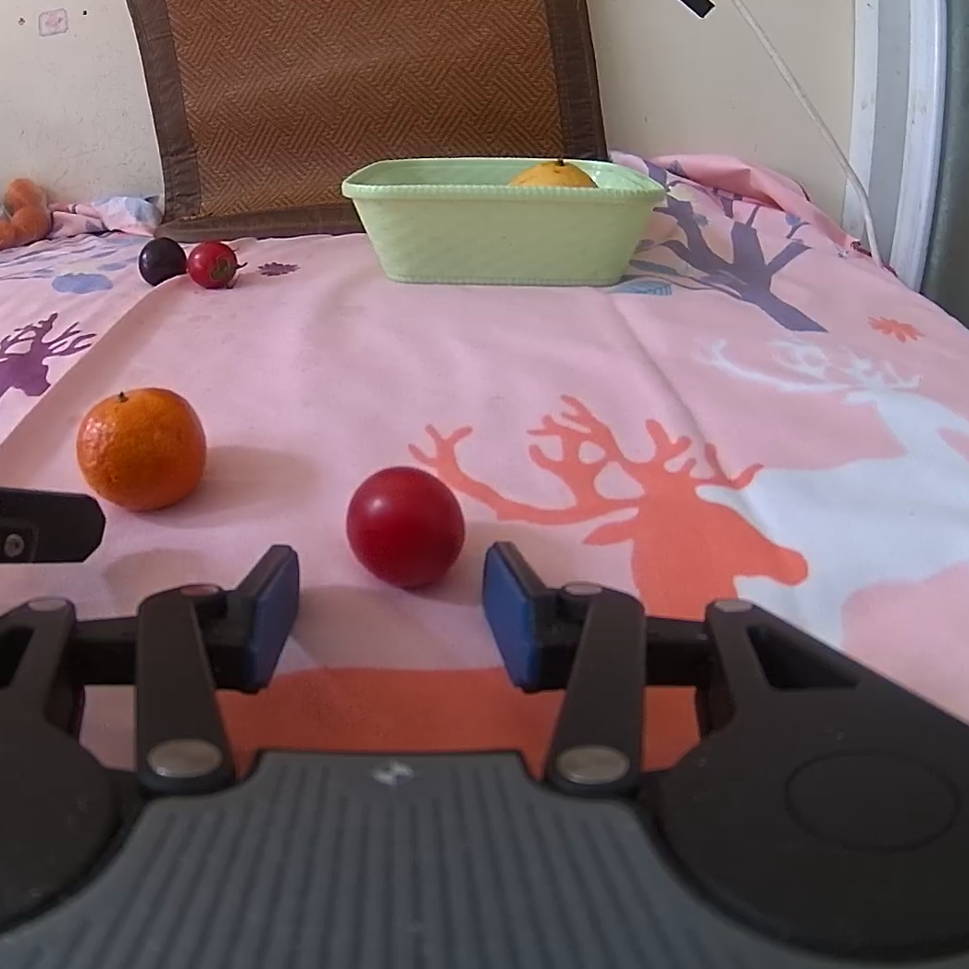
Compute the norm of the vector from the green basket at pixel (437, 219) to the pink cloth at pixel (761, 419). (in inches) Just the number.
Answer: 7.4
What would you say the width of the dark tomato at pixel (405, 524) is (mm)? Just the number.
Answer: 28
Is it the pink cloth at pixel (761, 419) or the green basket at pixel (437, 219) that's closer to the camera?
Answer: pink cloth
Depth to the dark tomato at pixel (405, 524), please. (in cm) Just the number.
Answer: 15.4
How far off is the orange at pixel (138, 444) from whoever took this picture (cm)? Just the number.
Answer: 18.2
